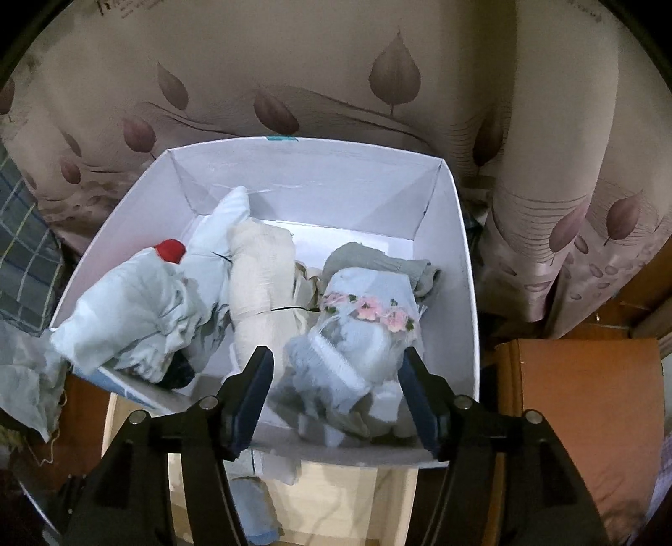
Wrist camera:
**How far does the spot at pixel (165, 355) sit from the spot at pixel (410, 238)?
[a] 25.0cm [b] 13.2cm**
a

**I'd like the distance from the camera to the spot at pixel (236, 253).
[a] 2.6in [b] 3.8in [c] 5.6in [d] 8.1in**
d

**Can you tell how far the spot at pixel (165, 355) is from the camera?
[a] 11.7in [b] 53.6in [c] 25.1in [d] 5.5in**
d

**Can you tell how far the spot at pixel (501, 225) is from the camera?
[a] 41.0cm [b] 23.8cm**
b

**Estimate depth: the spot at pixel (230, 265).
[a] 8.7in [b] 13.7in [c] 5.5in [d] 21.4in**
a

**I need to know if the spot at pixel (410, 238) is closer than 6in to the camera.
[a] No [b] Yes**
a

